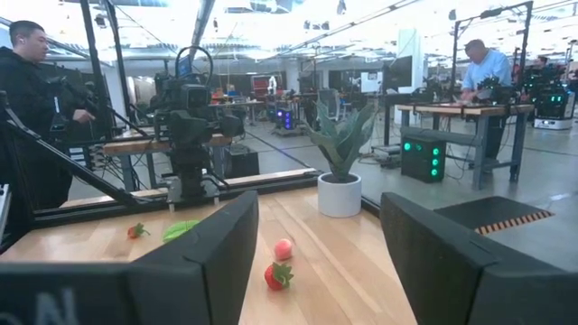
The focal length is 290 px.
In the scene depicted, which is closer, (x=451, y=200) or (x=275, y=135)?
(x=451, y=200)

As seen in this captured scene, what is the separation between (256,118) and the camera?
210.52 inches

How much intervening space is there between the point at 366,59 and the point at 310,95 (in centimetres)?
118.6

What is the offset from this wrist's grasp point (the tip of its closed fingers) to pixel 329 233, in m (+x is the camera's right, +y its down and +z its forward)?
(0.067, 0.118, 0.447)

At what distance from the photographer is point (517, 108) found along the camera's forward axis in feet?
10.283

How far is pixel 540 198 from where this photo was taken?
2.875 m

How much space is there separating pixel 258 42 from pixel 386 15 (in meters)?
2.246

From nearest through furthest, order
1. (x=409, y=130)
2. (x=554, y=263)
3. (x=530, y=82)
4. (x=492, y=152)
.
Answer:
(x=554, y=263), (x=492, y=152), (x=409, y=130), (x=530, y=82)

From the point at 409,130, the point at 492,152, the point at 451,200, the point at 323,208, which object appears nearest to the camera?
the point at 323,208

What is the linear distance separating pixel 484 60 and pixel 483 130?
2.496ft

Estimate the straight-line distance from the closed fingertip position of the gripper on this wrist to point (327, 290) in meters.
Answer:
0.331

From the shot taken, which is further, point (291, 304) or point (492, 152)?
point (492, 152)

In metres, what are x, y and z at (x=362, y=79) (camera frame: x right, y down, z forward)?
(1.250, -1.367, 4.942)

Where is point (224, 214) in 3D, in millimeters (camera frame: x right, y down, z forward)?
(-19, 16, 86)

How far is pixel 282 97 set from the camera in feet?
17.360

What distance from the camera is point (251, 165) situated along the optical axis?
288.3 cm

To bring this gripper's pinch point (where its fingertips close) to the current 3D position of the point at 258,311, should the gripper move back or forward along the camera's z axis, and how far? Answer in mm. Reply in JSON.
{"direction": "forward", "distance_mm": 254}

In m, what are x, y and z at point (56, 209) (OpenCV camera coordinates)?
(-0.558, 0.118, 0.700)

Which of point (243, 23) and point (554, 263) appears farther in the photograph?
point (243, 23)

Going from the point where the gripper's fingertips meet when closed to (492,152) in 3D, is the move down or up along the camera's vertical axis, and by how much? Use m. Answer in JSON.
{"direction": "up", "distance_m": 0.121}

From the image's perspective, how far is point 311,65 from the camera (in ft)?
17.329

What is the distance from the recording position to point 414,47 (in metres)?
4.516

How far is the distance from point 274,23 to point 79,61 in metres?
3.043

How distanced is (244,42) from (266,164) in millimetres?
2319

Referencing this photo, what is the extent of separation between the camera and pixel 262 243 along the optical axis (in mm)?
535

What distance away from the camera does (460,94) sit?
134.16 inches

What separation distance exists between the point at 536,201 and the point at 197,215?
131.79 inches
